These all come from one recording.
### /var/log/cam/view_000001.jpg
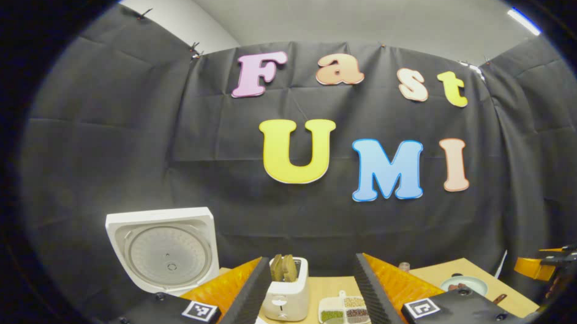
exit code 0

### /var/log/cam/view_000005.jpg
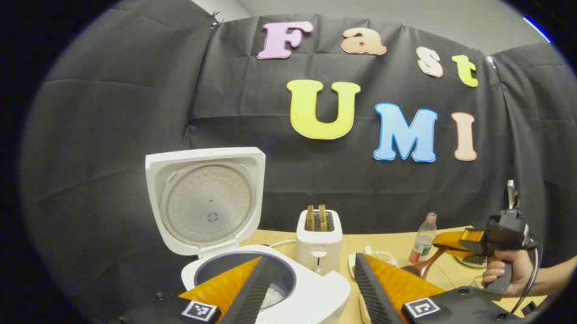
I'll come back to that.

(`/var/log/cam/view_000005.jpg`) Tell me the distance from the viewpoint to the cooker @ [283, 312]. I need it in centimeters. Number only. 21.4
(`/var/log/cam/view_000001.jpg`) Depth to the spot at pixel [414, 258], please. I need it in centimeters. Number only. 71.5
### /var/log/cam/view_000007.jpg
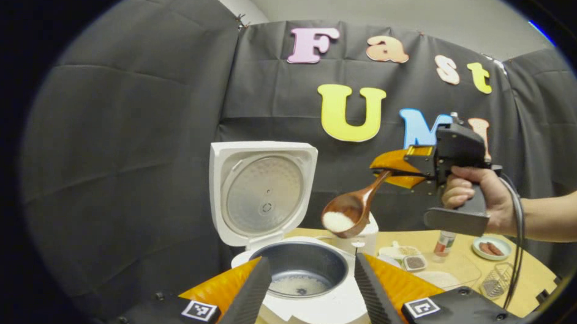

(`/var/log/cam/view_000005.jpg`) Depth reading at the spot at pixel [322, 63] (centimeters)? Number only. 86.8
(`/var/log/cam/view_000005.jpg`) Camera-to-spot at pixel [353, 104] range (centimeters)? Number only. 85.8
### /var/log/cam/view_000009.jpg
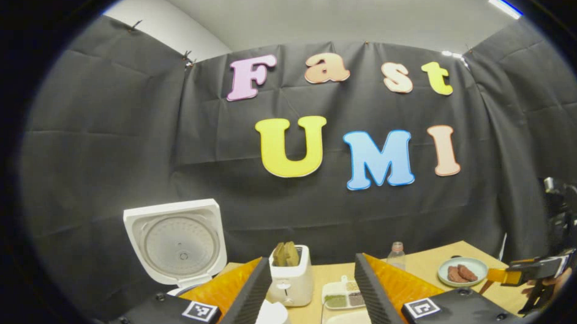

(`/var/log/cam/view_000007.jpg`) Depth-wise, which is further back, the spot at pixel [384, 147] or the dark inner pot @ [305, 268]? spot at pixel [384, 147]
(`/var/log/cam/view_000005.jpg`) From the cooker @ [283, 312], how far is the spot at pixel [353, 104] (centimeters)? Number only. 92.2
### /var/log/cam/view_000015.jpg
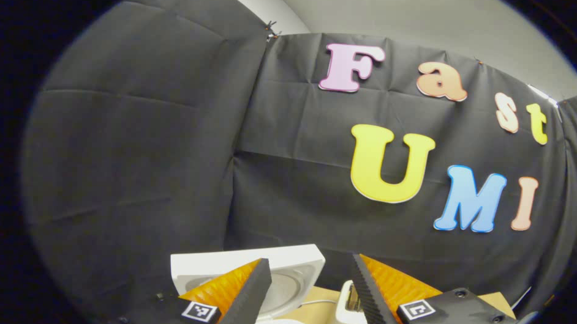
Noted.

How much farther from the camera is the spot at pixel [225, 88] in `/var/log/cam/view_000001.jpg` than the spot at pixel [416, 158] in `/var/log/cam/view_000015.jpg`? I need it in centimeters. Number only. 29.8
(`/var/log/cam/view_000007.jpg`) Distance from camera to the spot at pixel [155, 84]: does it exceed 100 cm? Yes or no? no
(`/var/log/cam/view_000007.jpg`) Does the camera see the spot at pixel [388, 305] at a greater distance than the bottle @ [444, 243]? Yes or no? no
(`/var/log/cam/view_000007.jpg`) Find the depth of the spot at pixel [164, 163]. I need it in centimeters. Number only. 68.9
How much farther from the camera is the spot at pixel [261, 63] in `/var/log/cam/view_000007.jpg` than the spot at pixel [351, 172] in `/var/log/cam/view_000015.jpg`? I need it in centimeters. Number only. 22.9
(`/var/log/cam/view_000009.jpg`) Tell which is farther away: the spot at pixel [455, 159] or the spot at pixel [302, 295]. spot at pixel [455, 159]
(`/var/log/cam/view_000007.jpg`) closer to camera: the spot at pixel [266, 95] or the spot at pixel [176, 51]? spot at pixel [176, 51]
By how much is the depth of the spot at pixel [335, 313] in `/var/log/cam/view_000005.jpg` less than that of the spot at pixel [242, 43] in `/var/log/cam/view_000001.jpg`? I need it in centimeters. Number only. 205.9
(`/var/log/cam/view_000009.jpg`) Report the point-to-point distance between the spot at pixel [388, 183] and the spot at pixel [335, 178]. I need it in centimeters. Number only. 26.3
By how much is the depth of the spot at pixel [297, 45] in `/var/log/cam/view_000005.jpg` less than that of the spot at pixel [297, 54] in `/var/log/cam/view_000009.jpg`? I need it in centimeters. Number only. 13.8
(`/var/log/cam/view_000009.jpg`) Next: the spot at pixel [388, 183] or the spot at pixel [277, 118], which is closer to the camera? spot at pixel [388, 183]
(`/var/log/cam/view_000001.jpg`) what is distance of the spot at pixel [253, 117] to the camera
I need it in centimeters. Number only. 92.4
